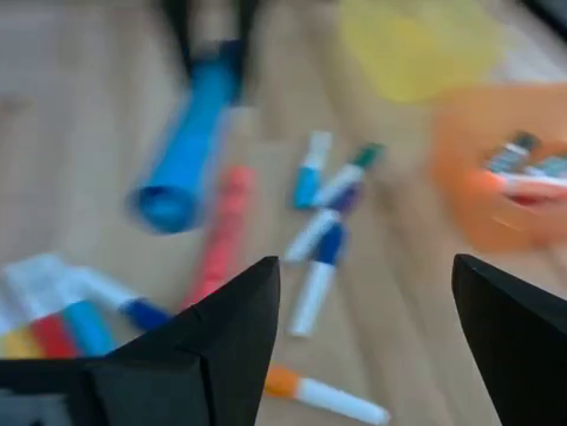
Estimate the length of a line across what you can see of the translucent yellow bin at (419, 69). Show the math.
True size: about 16.6 cm
Opposite edges: (350, 50), (501, 50)
Size in the image = 501 - 350 = 151 px
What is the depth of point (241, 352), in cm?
7.2
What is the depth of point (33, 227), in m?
0.263
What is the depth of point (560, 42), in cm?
52.1
